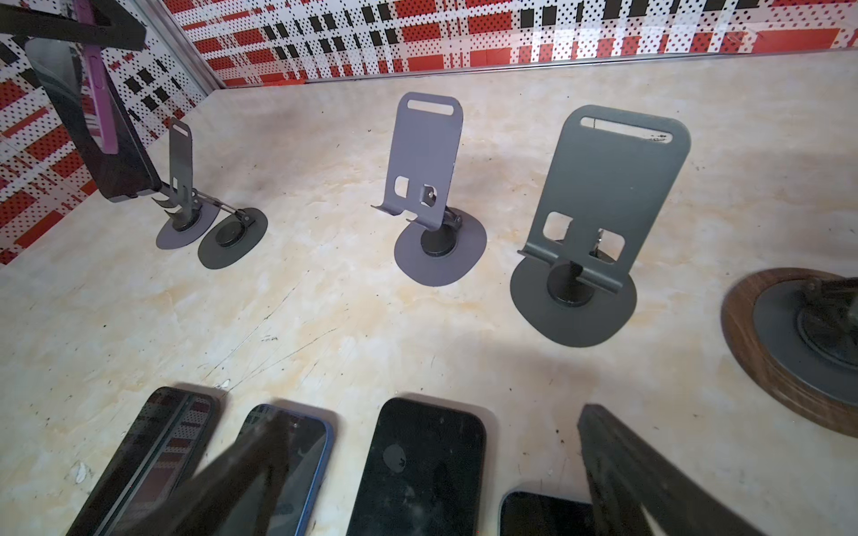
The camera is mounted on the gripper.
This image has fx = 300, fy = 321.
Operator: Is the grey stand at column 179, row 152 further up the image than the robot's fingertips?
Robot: yes
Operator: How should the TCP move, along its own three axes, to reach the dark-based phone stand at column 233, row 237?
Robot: left 8.8 inches, down 1.7 inches and forward 10.1 inches
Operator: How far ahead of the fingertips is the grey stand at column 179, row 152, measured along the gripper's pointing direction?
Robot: ~9.5 inches
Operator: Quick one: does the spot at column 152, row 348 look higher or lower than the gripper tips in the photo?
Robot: higher
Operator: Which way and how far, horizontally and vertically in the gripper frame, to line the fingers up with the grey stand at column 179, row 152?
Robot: left 9.4 inches and up 1.8 inches
